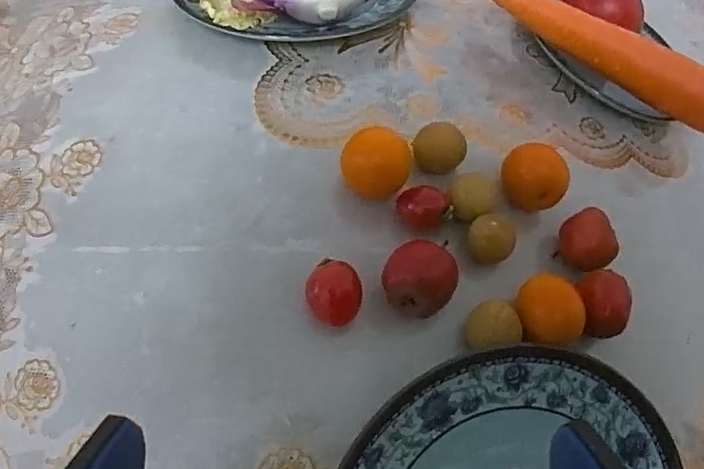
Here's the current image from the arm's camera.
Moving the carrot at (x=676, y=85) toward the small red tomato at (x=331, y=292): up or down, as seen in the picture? Down.
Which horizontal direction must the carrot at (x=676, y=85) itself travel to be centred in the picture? Left.
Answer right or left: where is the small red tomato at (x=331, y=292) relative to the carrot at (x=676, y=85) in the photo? Left.
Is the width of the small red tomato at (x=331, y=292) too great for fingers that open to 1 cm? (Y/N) Y.
